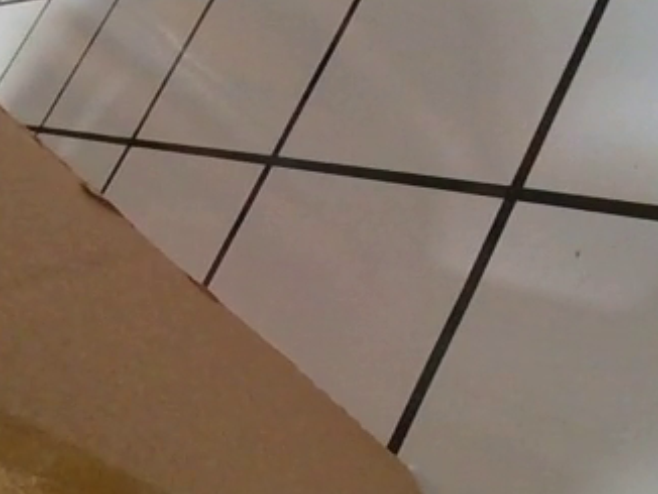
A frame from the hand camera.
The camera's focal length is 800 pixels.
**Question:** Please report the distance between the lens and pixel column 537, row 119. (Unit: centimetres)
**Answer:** 22.2

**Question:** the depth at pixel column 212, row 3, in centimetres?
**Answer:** 37.2

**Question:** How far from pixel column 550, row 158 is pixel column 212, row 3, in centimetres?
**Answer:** 21.4

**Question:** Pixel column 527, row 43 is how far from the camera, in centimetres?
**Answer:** 23.8

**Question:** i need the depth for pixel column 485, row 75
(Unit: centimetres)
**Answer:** 24.2

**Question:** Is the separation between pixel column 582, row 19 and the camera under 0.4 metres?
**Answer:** Yes

